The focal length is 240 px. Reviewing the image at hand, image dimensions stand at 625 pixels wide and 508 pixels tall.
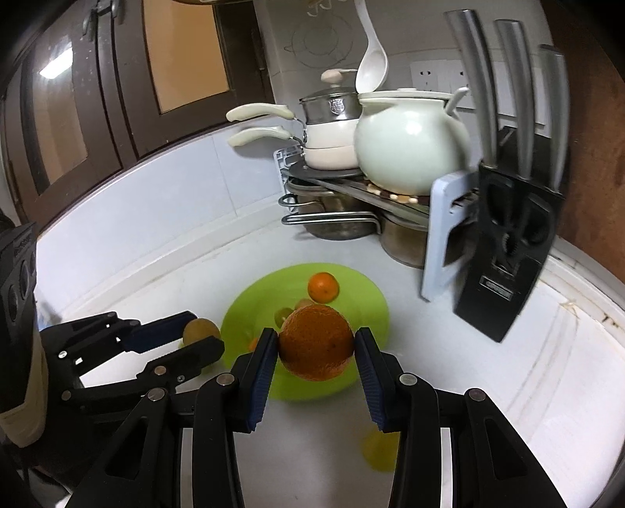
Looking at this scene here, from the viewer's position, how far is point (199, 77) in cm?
37.8

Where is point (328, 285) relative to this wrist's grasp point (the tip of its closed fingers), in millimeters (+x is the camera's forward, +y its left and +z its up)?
(183, -16, 14)

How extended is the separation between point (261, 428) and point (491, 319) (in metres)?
0.28

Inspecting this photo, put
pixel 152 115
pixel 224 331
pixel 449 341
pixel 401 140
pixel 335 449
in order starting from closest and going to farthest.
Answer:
pixel 335 449 → pixel 401 140 → pixel 449 341 → pixel 224 331 → pixel 152 115

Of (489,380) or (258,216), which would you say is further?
(258,216)

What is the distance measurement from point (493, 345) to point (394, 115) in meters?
0.29

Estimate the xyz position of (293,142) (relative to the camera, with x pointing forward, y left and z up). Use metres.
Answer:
(0.502, 0.052, 0.290)

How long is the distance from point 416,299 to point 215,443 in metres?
0.31

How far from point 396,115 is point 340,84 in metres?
0.22

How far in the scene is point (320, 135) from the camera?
1.184 feet

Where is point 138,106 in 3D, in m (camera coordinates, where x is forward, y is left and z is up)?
(0.328, 0.388, 0.354)

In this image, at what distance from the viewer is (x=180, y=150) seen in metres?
0.39

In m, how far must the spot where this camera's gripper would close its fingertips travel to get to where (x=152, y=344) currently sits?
0.11

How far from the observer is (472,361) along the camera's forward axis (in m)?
0.22

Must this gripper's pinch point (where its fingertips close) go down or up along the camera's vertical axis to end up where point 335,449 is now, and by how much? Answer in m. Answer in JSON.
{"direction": "down", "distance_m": 0.134}

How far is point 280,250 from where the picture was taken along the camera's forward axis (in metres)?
0.47

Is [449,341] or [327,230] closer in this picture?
[449,341]

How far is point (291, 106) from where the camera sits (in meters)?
0.46

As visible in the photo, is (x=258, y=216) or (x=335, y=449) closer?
(x=335, y=449)

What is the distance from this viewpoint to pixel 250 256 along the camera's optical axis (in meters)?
0.47

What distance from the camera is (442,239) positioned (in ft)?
0.76

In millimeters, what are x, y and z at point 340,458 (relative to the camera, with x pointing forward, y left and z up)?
(171, -23, -176)

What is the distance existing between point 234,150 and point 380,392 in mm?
519

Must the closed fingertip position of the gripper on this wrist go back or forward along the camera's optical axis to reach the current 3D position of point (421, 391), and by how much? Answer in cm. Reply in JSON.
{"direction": "back", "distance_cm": 6.2}

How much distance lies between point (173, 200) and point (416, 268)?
488 millimetres

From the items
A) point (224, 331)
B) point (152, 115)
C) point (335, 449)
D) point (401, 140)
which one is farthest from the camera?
point (152, 115)

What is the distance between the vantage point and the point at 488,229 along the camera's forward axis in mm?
193
